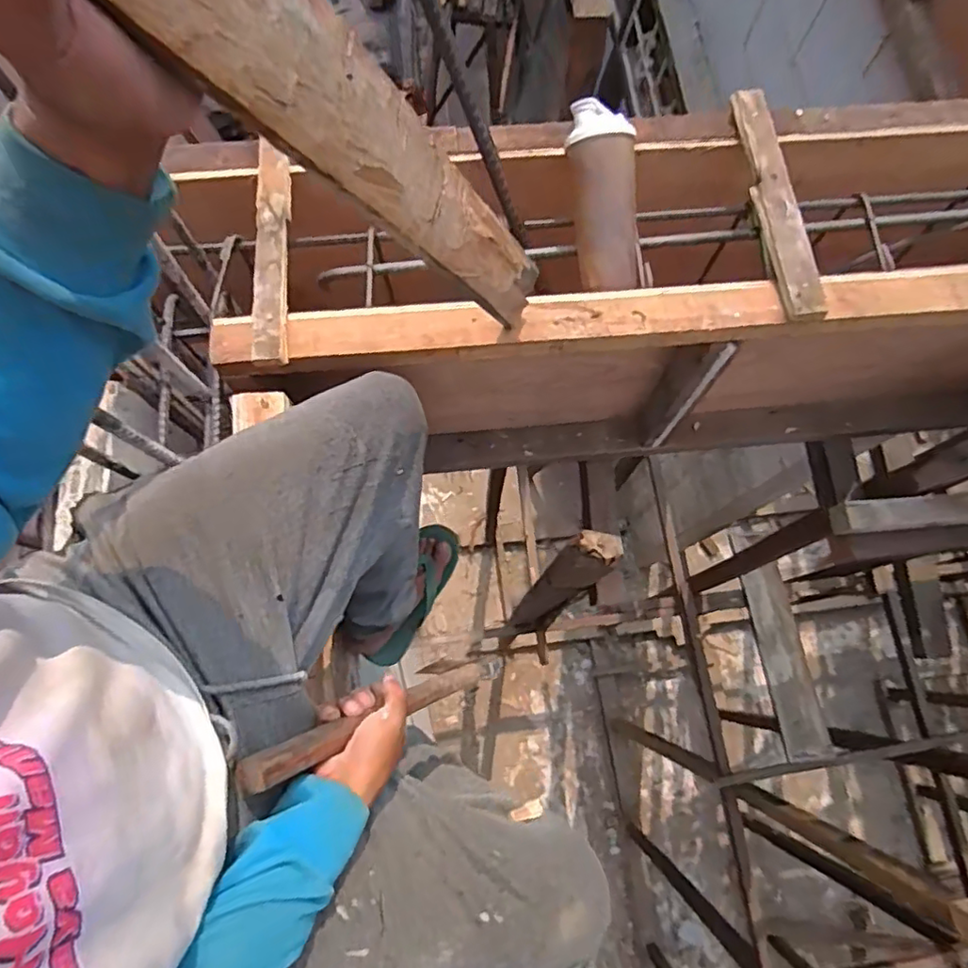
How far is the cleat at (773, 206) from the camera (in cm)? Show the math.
Endpoints: (739, 91), (808, 319)
True span ≈ 29.1 cm
Apparent span = √((808 − 739)² + (319 − 91)²) = 238 px
Focal length ≈ 610 px
Distance = focal length × true span / apparent span = 610 × 29.1 / 238 = 74.6 cm
